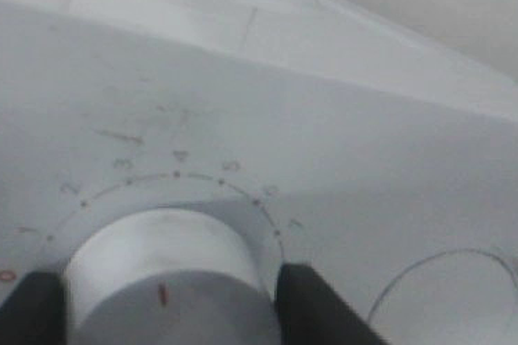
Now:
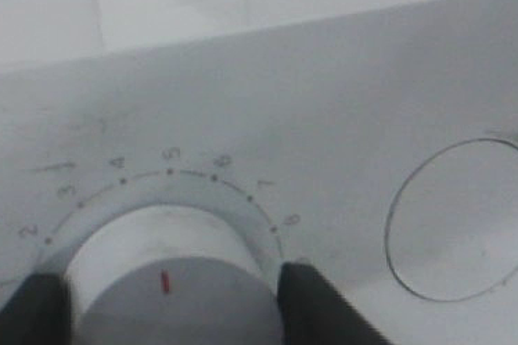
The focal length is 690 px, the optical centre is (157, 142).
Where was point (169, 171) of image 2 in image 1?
[221, 181]
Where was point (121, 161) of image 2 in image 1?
[183, 155]
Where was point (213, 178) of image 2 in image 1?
[255, 202]
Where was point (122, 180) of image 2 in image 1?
[176, 173]
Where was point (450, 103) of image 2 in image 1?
[476, 211]
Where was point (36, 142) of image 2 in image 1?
[116, 107]
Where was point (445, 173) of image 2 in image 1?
[444, 271]
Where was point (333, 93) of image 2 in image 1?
[387, 165]
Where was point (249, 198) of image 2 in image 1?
[277, 233]
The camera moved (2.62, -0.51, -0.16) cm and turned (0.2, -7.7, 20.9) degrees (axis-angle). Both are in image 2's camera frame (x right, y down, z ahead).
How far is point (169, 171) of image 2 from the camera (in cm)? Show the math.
Match in image 1: (221, 181)
Lens distortion: small
With the camera's turn undone = (221, 181) rotated by (-0.2, 7.7, -20.9) degrees = (325, 141)
Disparity in x = 325 - 169 = 156 px
Pixels from centre = 325 - 157 = 168 px
Depth = (focal length · move right - pixels from centre · move ahead) / disparity = (690 · 2.62 - 168 · (-0.16)) / 156 = (1807.8 - (-26.88)) / 156 = 1834.68 / 156 = 11.8 cm
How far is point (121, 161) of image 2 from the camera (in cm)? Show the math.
Match in image 1: (183, 155)
Lens distortion: small
With the camera's turn undone = (183, 155) rotated by (-0.2, 7.7, -20.9) degrees = (278, 130)
Disparity in x = 278 - 121 = 157 px
Pixels from centre = 278 - 157 = 121 px
Depth = (focal length · move right - pixels from centre · move ahead) / disparity = (690 · 2.62 - 121 · (-0.16)) / 157 = (1807.8 - (-19.36)) / 157 = 1827.16 / 157 = 11.6 cm
